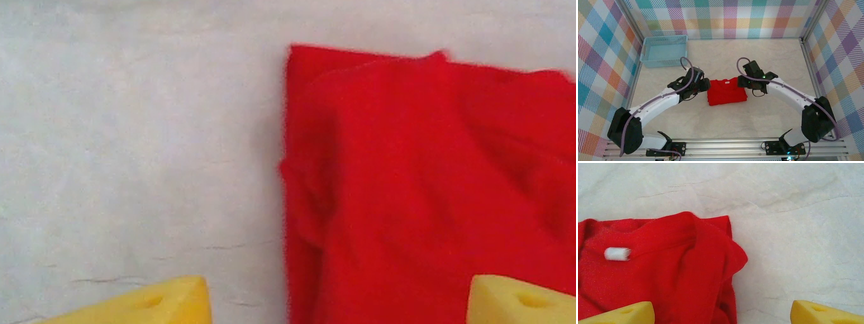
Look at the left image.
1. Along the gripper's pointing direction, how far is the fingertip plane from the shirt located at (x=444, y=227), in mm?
About 70 mm along the axis.
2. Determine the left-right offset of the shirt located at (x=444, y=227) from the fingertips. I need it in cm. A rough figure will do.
4 cm to the right.
